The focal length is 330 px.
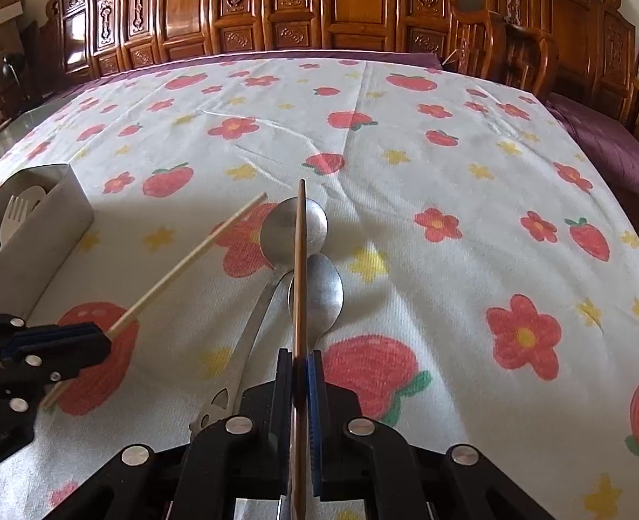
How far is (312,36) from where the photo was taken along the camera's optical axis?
3.337ft

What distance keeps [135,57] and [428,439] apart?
1672mm

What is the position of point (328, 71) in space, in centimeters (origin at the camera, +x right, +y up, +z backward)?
(1.8, 30.1, -47.1)

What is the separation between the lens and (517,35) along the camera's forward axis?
55.3 centimetres

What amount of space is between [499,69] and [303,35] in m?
0.779

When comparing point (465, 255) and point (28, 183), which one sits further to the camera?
point (28, 183)

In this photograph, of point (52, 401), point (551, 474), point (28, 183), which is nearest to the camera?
point (551, 474)

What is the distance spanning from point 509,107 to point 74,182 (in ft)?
1.807

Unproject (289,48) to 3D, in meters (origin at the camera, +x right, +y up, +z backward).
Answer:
(-0.098, 0.793, -1.058)

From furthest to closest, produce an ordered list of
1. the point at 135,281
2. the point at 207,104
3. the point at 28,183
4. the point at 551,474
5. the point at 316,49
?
the point at 316,49, the point at 207,104, the point at 28,183, the point at 135,281, the point at 551,474

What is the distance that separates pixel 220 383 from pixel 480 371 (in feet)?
0.438

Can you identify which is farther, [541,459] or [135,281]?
[135,281]

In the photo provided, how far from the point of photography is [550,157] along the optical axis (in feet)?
1.011

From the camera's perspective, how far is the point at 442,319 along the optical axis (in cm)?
17.4

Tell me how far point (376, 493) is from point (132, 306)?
0.180 meters

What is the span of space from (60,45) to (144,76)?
1367 millimetres

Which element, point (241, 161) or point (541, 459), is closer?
point (541, 459)

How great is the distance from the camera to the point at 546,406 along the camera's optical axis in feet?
0.442

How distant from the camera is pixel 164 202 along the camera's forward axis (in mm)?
250

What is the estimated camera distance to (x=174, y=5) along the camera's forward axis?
984mm

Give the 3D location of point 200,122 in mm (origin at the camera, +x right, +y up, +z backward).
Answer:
(-139, 166, -355)

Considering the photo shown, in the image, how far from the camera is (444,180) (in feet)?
0.861
